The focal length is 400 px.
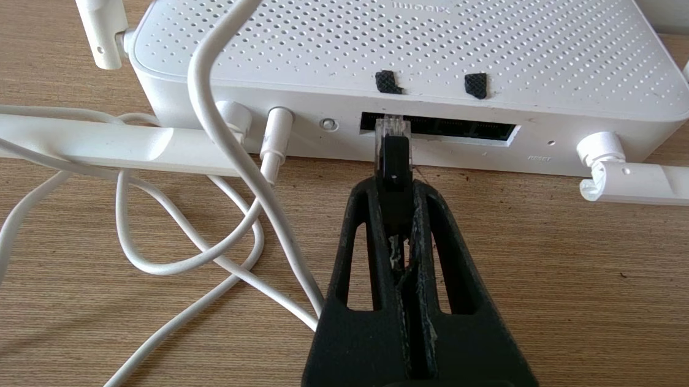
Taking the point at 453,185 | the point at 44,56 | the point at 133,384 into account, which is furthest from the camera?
the point at 44,56

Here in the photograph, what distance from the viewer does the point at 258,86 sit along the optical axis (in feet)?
0.435

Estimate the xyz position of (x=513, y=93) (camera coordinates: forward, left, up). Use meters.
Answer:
(0.136, -0.058, 0.035)

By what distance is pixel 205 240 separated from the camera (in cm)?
13.7

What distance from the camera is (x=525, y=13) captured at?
0.163 m

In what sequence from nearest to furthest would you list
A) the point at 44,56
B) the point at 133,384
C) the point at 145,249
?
the point at 133,384, the point at 145,249, the point at 44,56

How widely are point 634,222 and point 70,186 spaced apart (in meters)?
0.214

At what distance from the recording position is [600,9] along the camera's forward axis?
16.8cm

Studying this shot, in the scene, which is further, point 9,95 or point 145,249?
point 9,95

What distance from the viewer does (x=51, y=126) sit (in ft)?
0.415

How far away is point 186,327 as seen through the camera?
0.394ft

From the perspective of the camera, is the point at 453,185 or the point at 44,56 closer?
the point at 453,185

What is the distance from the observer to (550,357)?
0.120 metres

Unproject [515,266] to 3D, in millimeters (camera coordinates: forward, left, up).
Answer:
(138, -61, -26)

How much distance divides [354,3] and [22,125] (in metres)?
0.120

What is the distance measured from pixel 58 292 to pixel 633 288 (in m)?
0.191

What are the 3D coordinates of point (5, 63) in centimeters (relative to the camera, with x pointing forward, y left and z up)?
(18.3, 15.0, 5.7)

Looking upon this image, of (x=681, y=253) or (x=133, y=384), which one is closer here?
(x=133, y=384)

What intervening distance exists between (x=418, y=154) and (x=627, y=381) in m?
0.101

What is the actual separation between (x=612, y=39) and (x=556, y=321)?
11.5 centimetres

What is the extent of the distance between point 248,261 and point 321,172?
0.046m

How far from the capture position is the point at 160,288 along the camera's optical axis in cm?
12.7

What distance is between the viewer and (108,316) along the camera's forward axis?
0.398 feet
